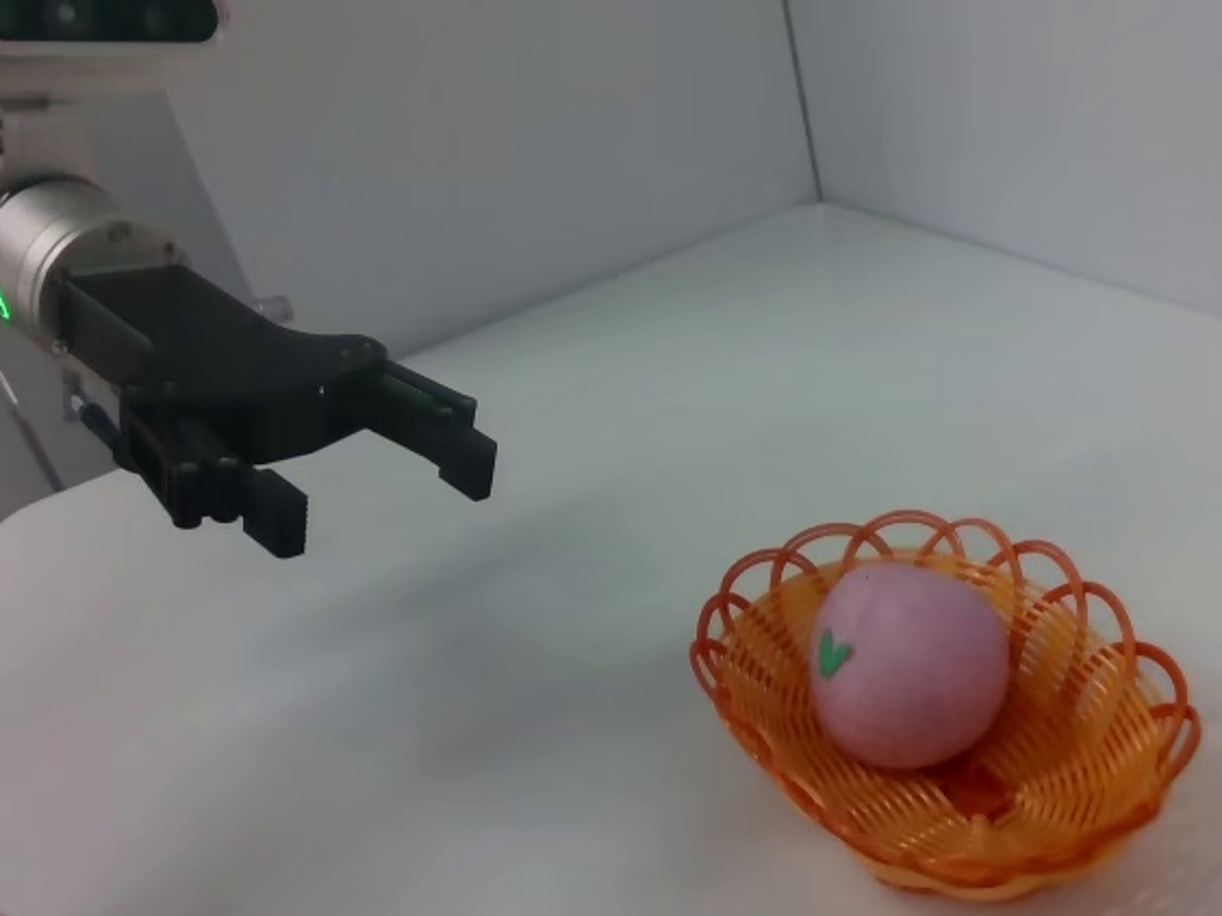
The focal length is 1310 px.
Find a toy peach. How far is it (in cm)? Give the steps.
Location: (908, 663)
Endpoints: (902, 770), (919, 566)
Apparent span = sqrt((919 - 902)^2 + (770 - 566)^2) = 205 px
True span: about 6.5 cm
Depth = focal length * true span / apparent span = 1310 * 6.5 / 205 = 41.5 cm
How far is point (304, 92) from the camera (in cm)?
80.4
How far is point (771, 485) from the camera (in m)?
0.611
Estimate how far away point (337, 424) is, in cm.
41.1
